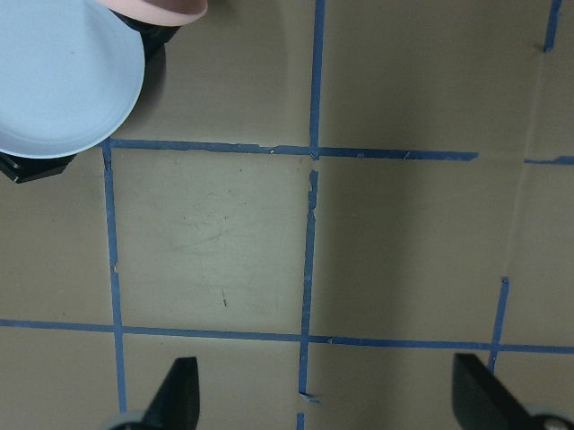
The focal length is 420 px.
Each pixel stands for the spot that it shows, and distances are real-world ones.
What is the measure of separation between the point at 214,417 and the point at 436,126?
0.473 metres

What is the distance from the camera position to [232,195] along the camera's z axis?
1.613 feet

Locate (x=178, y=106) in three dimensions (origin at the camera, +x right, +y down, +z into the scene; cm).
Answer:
(-12.5, -12.5, 46.9)

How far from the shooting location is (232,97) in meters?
0.464

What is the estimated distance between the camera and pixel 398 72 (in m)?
0.451

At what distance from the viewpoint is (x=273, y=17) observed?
0.442 m

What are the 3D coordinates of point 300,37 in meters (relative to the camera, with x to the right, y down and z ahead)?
(0.012, -0.193, 0.446)

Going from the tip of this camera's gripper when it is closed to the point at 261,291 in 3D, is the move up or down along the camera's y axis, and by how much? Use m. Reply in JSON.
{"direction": "down", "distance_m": 0.037}

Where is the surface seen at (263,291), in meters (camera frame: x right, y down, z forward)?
(-0.033, 0.094, 0.521)

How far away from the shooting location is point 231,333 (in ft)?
1.762

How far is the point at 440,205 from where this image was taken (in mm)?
486

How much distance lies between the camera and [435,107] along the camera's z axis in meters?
0.459

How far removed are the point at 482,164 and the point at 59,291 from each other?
1.765 feet

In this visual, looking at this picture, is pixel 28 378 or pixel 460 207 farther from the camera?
pixel 28 378

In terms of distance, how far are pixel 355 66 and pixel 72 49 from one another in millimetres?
304

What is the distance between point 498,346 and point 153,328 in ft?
1.452

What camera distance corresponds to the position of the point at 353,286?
0.516 m

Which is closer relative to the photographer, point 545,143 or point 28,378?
point 545,143

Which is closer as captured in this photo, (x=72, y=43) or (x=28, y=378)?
(x=72, y=43)

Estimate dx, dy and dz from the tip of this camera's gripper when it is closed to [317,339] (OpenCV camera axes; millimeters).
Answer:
(23, 101, 375)

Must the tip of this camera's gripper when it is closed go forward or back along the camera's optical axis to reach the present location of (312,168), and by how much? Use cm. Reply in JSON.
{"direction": "forward", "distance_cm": 32.1}

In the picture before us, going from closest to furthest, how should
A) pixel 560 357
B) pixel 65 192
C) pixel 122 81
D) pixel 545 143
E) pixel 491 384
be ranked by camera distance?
1. pixel 491 384
2. pixel 122 81
3. pixel 545 143
4. pixel 65 192
5. pixel 560 357

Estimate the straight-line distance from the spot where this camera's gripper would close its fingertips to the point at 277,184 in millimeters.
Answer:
341

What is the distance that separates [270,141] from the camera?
0.475 m

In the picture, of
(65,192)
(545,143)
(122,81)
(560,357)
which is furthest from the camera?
(560,357)

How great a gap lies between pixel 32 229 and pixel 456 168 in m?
0.511

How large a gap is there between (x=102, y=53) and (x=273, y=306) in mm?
350
